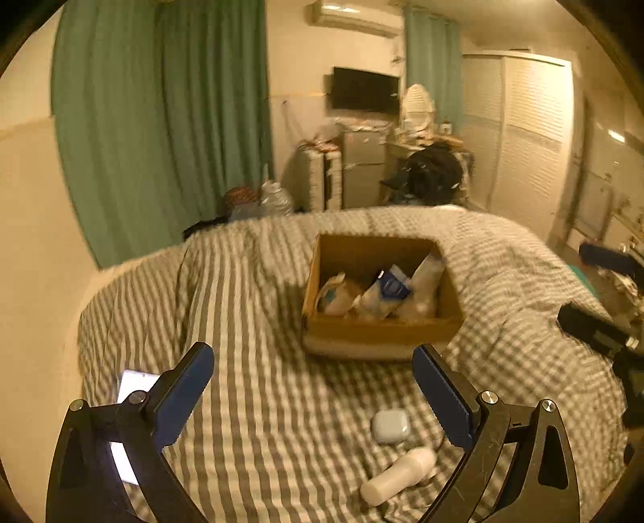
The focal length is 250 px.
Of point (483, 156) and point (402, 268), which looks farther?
point (483, 156)

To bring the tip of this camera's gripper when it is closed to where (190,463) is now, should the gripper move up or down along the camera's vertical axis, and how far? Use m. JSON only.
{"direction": "down", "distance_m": 0.130}

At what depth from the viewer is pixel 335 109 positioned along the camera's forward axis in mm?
1940

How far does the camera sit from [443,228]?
628 mm

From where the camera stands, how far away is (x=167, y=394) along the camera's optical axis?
66 millimetres

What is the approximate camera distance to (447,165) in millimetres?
1294

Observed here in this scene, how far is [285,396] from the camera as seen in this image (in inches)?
10.47

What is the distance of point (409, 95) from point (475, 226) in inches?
86.33

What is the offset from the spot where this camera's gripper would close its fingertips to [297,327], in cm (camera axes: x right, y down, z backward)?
(-2.4, 4.6, -24.6)

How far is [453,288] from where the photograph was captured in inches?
12.61

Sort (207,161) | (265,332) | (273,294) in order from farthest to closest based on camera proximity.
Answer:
(207,161), (273,294), (265,332)

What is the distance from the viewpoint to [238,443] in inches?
7.25

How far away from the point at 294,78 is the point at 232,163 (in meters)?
1.013

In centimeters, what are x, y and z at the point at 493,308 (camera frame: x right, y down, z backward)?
(31.0, 5.7, -34.2)

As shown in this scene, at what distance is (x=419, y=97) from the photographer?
1948 mm

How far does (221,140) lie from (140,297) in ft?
6.795

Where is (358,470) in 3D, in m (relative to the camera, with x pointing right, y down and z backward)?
(0.051, 0.222, -0.213)

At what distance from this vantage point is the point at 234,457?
0.559ft

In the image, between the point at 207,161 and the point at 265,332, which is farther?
the point at 207,161

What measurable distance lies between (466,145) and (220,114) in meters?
2.768

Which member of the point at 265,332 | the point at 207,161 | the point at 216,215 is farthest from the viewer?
the point at 216,215

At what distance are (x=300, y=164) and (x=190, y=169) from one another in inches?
40.06

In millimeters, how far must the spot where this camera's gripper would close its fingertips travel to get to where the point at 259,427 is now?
155

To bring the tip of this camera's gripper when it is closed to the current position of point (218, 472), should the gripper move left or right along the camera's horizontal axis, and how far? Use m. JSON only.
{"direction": "left", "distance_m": 0.080}

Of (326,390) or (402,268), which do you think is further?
(402,268)

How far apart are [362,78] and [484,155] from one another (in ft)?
5.276

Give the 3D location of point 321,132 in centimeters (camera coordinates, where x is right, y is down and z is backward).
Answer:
(8.4, -131.6, -202.5)
